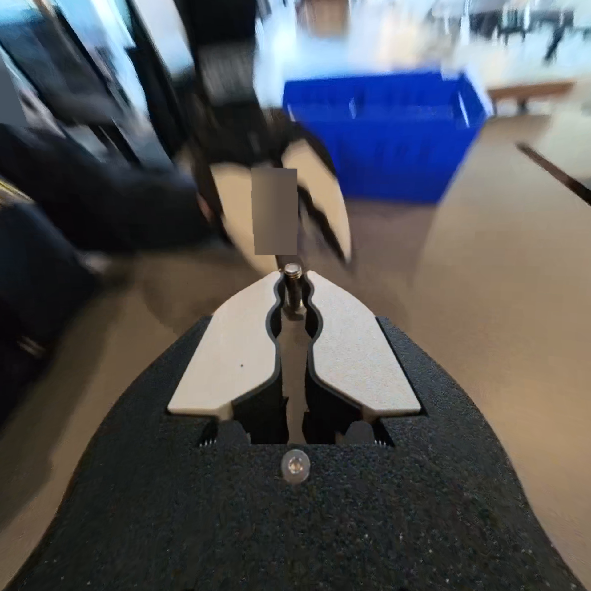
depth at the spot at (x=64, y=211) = 26.3 centimetres.
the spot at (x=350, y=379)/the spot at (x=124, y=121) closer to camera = The spot at (x=350, y=379).
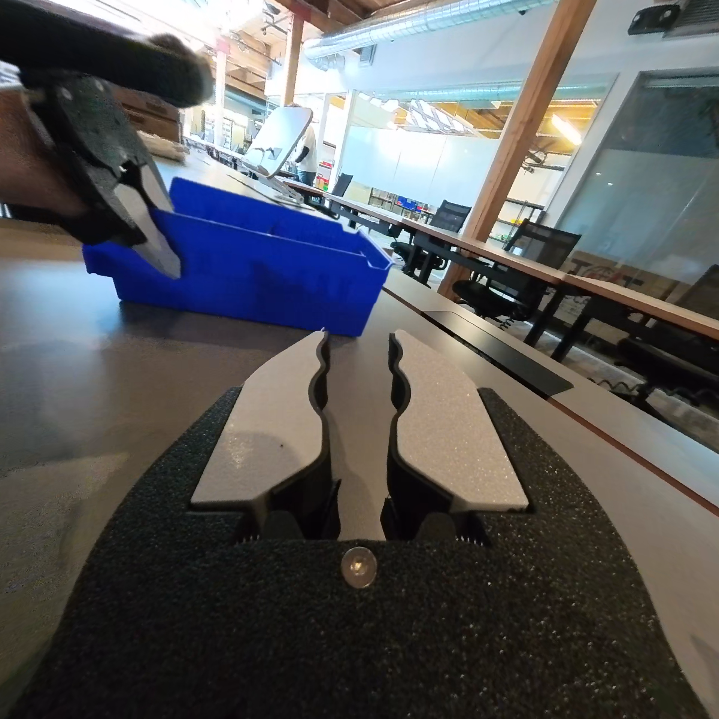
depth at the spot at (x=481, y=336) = 53.4 centimetres.
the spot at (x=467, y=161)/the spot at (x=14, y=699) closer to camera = The spot at (x=14, y=699).
